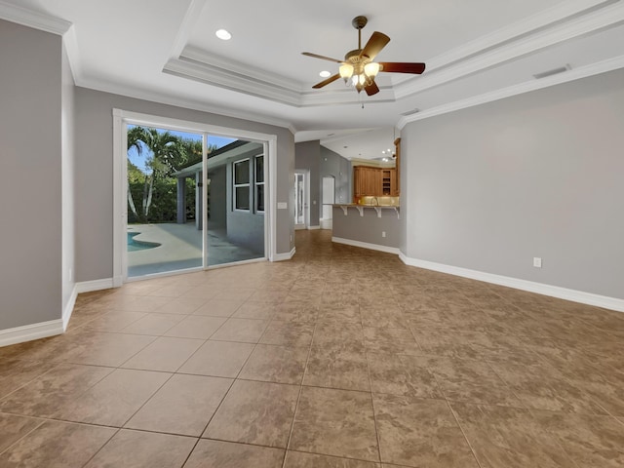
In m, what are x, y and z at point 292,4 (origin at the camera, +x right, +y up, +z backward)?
(-0.18, 2.16, -2.83)

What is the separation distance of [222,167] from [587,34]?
5.24 m

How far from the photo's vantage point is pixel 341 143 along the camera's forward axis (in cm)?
1074

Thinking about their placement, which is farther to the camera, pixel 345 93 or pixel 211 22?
pixel 345 93

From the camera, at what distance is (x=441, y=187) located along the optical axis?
5.02 m

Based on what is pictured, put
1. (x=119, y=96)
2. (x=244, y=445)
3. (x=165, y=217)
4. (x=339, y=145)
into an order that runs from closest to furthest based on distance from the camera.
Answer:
(x=244, y=445) < (x=119, y=96) < (x=165, y=217) < (x=339, y=145)

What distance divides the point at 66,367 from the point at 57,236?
3.85 feet

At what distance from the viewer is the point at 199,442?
1.43 m

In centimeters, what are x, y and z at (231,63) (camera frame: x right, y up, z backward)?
(-106, 225, -398)

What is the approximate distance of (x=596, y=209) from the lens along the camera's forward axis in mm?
3441

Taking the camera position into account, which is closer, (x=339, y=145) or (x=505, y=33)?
(x=505, y=33)

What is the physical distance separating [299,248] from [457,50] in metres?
5.07

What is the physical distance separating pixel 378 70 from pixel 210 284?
3.36 metres

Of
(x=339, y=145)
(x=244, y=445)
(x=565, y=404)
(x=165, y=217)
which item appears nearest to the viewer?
(x=244, y=445)

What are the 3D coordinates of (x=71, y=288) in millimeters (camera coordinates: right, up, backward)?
(-2681, -604, -3367)

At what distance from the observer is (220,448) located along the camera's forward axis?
1389 mm

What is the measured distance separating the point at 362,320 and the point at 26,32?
3.80m

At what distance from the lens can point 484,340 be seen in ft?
8.32

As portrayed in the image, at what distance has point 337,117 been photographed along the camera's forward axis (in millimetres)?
5496

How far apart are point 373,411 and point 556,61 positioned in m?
4.04

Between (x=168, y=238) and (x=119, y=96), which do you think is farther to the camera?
(x=168, y=238)

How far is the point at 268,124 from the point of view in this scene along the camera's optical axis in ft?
18.3

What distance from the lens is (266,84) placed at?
14.4 ft
